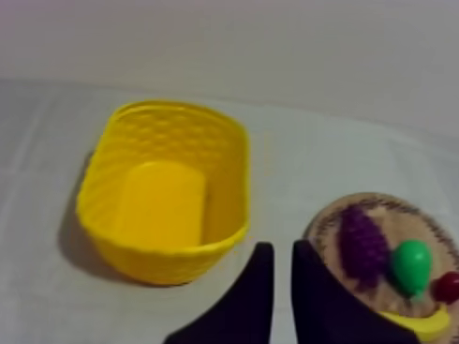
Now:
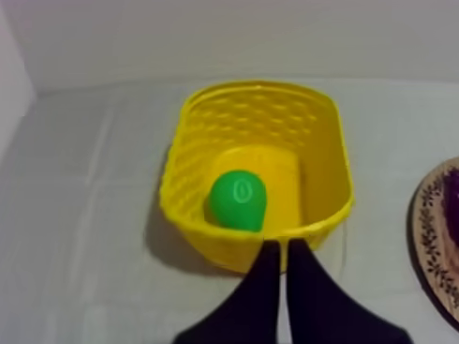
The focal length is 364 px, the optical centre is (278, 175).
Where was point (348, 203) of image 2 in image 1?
[243, 229]
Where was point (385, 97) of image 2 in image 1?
[297, 128]
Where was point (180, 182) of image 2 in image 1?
[96, 190]
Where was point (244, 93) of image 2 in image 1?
[165, 113]
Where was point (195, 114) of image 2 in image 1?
[119, 126]
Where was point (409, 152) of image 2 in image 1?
[312, 184]
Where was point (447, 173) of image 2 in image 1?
[345, 207]
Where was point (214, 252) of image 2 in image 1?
[121, 259]
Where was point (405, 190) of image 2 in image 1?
[302, 219]
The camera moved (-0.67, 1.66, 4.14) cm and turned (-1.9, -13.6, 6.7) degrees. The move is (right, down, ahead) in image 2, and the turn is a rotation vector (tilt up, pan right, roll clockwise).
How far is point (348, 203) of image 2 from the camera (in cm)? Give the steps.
In image 1: (243, 229)
Lens distortion: small
Without the rotation = (243, 229) rotated by (1.9, 13.6, -6.7) degrees = (336, 216)
Disparity in y = 216 - 203 = 13 px
Pixels from centre = 216 - 175 = 41 px
Depth = (focal length × move down - pixels from centre × move ahead) / disparity = (364 × 1.66 - 41 × 4.14) / 13 = (604.24 - 169.74) / 13 = 434.5 / 13 = 33.4 cm
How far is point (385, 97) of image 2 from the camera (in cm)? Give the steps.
In image 1: (297, 128)
Lens distortion: too large to triangulate
Depth by eye ≈ 64.5 cm
